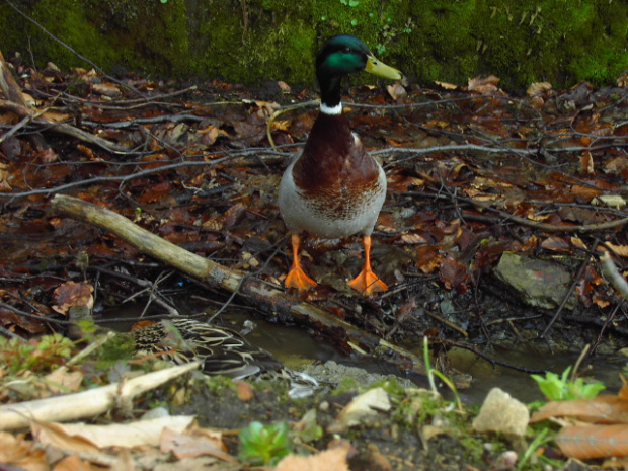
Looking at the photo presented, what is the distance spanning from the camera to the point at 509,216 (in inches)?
151

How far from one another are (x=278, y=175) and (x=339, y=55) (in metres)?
1.64

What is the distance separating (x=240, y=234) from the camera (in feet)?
13.0

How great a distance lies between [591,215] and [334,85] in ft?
6.77

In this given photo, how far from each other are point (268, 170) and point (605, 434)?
373 cm

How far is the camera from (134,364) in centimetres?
163

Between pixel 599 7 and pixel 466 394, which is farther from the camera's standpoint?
pixel 599 7

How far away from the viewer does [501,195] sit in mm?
4266

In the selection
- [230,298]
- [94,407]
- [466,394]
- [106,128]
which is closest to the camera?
[94,407]

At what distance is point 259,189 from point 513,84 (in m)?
3.11

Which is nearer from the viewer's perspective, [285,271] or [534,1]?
[285,271]

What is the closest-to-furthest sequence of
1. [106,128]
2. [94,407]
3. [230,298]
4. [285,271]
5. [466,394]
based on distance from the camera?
[94,407] < [466,394] < [230,298] < [285,271] < [106,128]

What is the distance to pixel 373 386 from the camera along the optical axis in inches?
60.7

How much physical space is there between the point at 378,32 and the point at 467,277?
318 cm

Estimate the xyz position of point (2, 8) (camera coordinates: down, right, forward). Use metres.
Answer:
(-2.31, -3.17, 5.61)

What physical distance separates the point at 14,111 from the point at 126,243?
1959 mm

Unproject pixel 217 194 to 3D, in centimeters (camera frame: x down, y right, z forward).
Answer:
(-33, -78, 445)

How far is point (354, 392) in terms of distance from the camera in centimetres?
154

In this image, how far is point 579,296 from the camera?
337 cm

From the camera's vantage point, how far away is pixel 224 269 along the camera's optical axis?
3229 millimetres

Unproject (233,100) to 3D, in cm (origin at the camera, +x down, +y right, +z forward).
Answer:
(-136, -81, 557)

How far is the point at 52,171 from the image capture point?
448cm

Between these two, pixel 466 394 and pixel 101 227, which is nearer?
pixel 466 394
